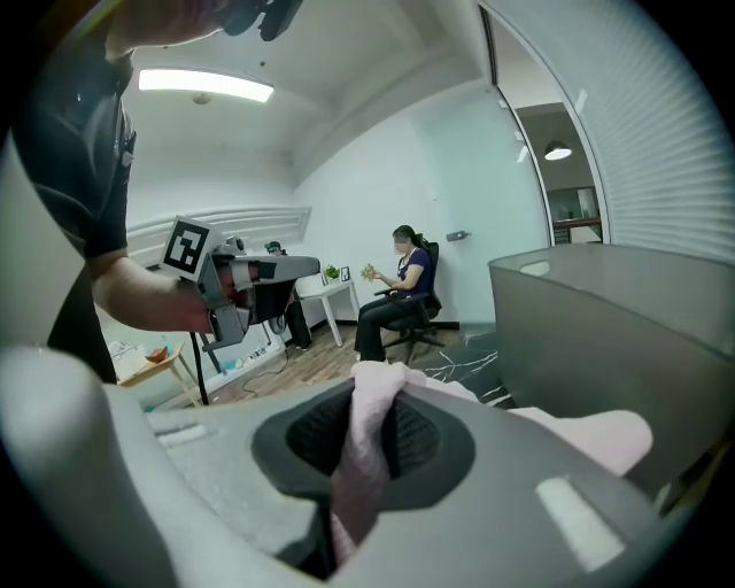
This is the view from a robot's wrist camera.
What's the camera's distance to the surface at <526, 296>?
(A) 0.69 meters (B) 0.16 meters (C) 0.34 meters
(B)
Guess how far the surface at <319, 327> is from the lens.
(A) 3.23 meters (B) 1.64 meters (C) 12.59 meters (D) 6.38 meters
(A)
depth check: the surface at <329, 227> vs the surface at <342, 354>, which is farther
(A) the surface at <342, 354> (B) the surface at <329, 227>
(B)
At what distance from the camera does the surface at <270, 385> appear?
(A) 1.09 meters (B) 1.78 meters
(B)
